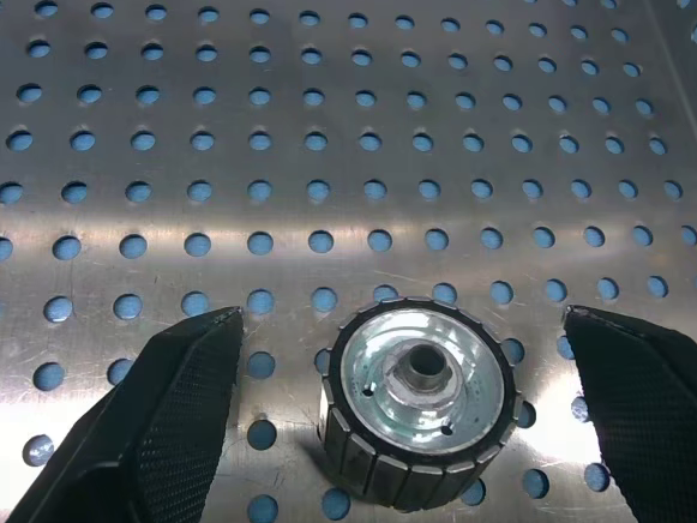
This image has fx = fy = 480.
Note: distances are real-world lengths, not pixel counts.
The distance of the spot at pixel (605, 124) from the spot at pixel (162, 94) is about 15.0 centimeters.
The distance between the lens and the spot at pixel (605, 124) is 16.8 centimeters.
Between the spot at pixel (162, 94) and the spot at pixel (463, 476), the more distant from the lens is the spot at pixel (162, 94).
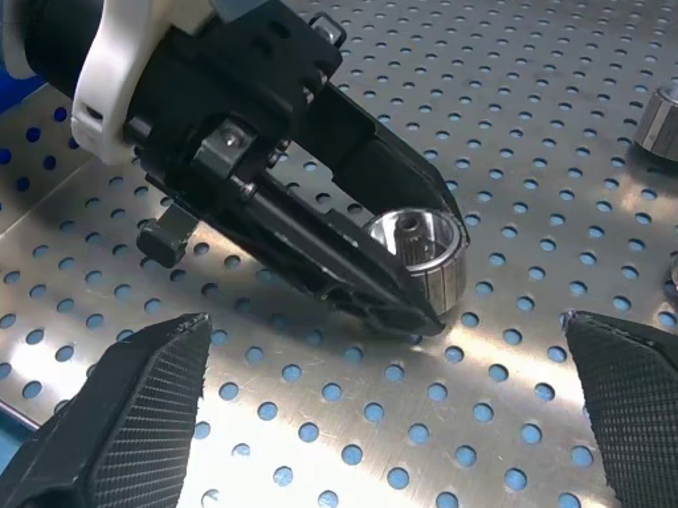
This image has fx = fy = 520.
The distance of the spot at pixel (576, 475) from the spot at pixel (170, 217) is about 14.1 centimeters.
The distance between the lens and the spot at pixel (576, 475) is 15.3 centimeters.
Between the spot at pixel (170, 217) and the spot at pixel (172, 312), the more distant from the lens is the spot at pixel (172, 312).
